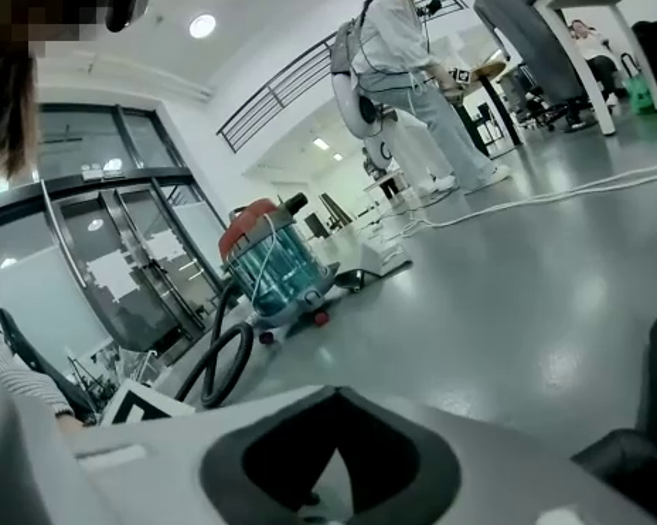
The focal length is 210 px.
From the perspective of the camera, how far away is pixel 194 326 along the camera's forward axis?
247.3 cm

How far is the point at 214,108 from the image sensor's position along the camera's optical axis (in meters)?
4.473

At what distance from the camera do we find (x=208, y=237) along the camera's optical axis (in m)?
3.528

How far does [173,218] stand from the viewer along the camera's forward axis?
2949 mm

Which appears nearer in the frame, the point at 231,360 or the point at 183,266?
the point at 231,360

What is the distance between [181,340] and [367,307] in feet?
8.790

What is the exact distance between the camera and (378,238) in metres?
1.263

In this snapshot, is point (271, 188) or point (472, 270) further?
point (271, 188)

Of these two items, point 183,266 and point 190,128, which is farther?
point 190,128

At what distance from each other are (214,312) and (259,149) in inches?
143.03

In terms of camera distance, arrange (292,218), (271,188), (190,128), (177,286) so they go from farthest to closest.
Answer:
(271,188) → (190,128) → (177,286) → (292,218)

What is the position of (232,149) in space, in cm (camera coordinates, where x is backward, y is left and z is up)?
(-466.3, 228.5, 272.6)

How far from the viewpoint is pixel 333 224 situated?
738.7 centimetres

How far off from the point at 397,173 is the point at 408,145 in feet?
9.320

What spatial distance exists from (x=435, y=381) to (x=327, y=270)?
593 millimetres

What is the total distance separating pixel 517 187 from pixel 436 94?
0.592 metres

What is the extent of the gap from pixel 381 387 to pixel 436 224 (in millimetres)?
718

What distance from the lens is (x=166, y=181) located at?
3.201 metres

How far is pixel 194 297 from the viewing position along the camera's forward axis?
2.714 metres

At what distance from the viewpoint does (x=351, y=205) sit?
26.554 ft

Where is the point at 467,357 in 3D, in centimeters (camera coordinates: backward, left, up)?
(-23.5, -18.5, -12.4)

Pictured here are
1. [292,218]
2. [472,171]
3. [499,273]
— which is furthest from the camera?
[472,171]

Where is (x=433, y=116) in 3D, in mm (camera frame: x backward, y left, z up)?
(-875, -499, 720)
